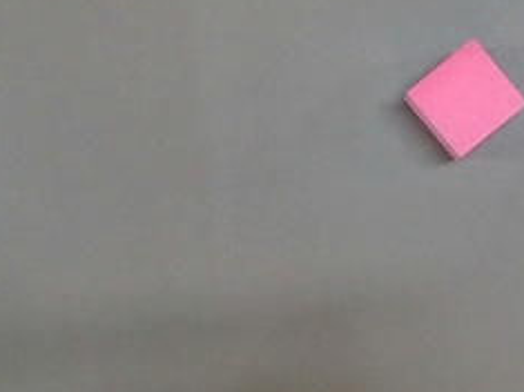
Q1. Estimate the pink foam cube at (467, 99)'s real width, not how big it looks in the image.
A1. Around 62mm.

Q2. How far from the camera would you say the pink foam cube at (467, 99) is?
A2. Around 589mm.

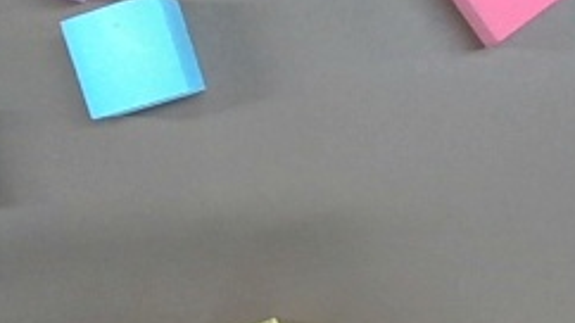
Q3. Estimate the light blue cube at (129, 46)'s real width, not how big it looks in the image.
A3. Around 69mm.

Q4. How far from the camera would you say the light blue cube at (129, 46) is?
A4. Around 534mm.

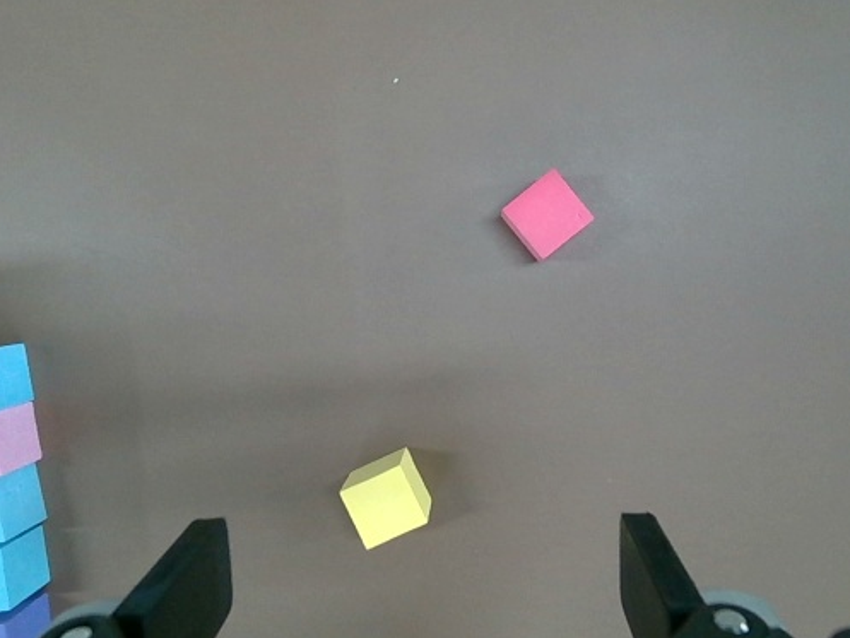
Q5. How far from the camera would you say the yellow cube at (387, 498) is?
A5. Around 600mm.

